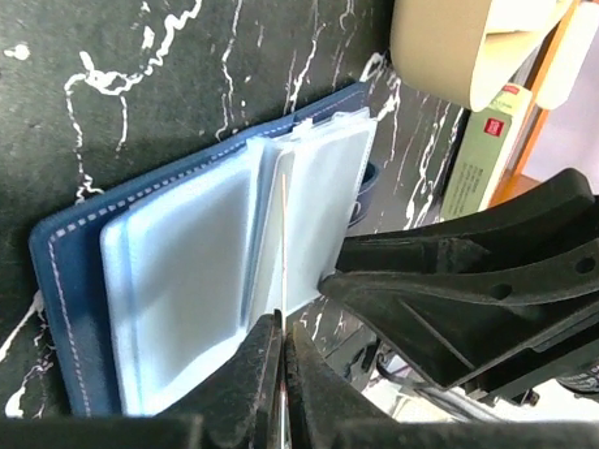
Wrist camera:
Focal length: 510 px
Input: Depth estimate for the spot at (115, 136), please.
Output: 12.6 centimetres
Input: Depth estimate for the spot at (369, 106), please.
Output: 24.8 centimetres
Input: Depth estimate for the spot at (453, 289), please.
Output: 21.8 centimetres
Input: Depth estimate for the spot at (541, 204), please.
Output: 23.2 centimetres
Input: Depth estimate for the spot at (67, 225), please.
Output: 12.0 centimetres
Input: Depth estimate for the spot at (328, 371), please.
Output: 9.9 centimetres
